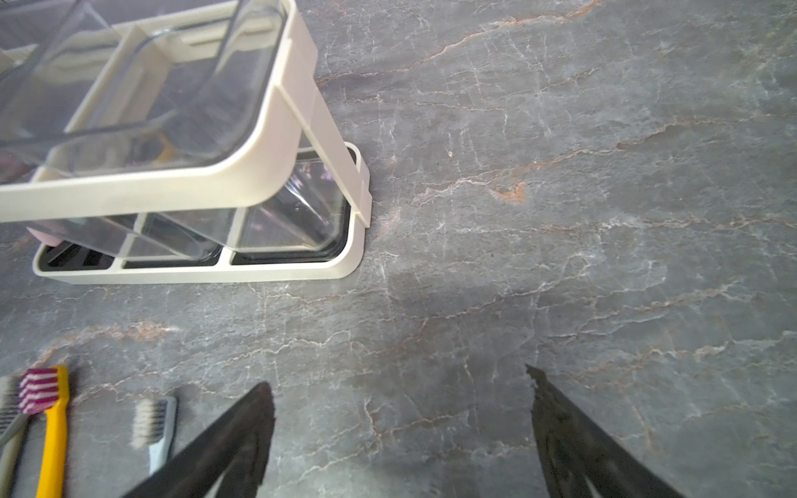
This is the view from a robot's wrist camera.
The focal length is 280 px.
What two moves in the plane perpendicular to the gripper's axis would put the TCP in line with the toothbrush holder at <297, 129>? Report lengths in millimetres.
You'd move 37 millimeters to the left and 77 millimeters up.

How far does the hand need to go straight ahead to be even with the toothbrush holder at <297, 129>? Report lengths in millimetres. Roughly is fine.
42 millimeters.

